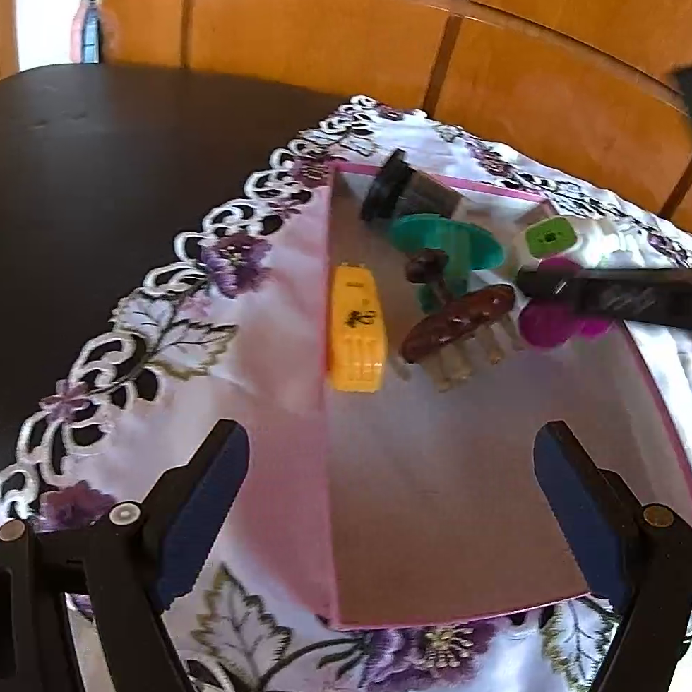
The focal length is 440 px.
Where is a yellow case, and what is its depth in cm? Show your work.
Pixel: (359, 349)
Edges: (330, 327), (384, 327)
Apparent span = 384 - 330 = 54 px
Physical span ≈ 2.6 cm
Distance from the camera = focal length × physical span / apparent span = 440 × 2.6 / 54 = 21.2 cm
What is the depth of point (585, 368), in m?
0.26
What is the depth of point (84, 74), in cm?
48.8
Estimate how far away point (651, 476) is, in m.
0.21
